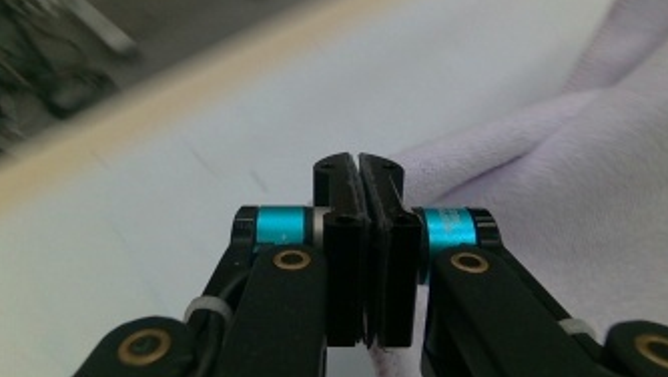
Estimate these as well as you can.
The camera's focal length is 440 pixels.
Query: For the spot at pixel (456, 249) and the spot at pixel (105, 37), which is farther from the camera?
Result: the spot at pixel (105, 37)
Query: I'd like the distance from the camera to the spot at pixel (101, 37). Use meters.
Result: around 1.38 m
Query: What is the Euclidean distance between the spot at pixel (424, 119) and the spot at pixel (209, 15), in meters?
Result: around 1.44 m
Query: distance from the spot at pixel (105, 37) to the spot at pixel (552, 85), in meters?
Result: around 1.46 m
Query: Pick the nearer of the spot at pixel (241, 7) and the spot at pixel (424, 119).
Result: the spot at pixel (424, 119)
